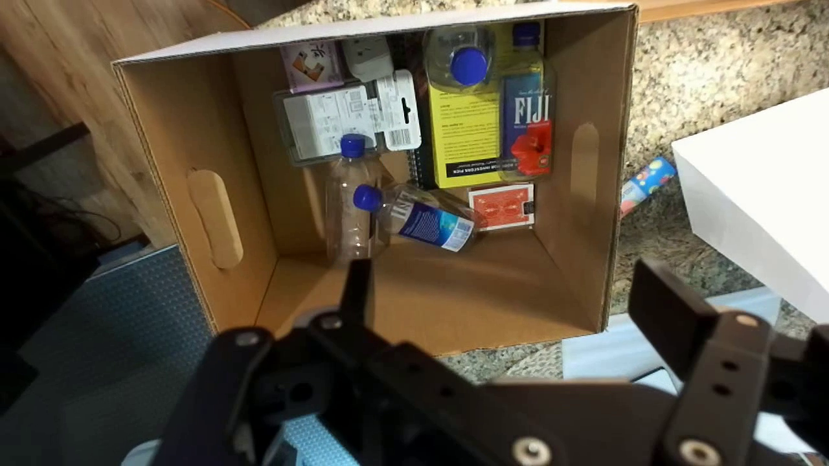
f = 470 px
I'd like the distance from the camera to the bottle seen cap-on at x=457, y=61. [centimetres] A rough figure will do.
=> around 39 cm
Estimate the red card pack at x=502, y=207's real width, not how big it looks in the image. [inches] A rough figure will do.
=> around 3 in
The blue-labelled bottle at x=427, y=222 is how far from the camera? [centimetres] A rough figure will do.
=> around 63 cm
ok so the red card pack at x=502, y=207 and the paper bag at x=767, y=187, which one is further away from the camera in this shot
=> the red card pack
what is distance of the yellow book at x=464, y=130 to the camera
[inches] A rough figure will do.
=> around 24 in
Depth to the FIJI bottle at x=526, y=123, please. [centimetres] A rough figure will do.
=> around 53 cm
